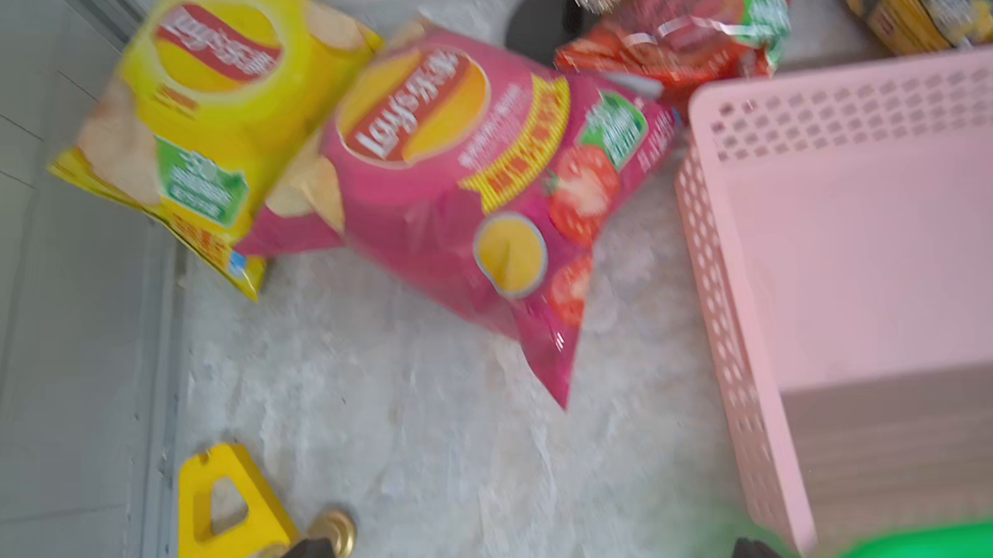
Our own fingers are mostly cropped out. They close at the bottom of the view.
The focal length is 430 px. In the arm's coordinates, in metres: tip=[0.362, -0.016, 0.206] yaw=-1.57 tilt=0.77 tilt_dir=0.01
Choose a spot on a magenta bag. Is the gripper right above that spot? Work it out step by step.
Magenta bag: pixel (470, 189)
Spot straight below the gripper: (541, 481)
Gap right in the image ≈ -0.035 m
Gap up in the image ≈ 0.139 m
Image right, in the arm's axes = (cos(yaw), sin(yaw)) = (cos(-1.57), sin(-1.57)) = (0.001, -1.000)
Image up, in the arm's axes = (-sin(yaw), cos(yaw)) = (1.000, 0.001)
Move = gap right * image right + gap up * image up = -0.035 * (0.001, -1.000) + 0.139 * (1.000, 0.001) = (0.139, 0.035) m
Goal = tip + move = (0.362, -0.016) + (0.139, 0.035) = (0.501, 0.019) m
Distance to move = sqrt(0.139^2 + 0.035^2) = 0.143 m
Lined up (within 0.02 m)? 0.143 >= 0.02, so no
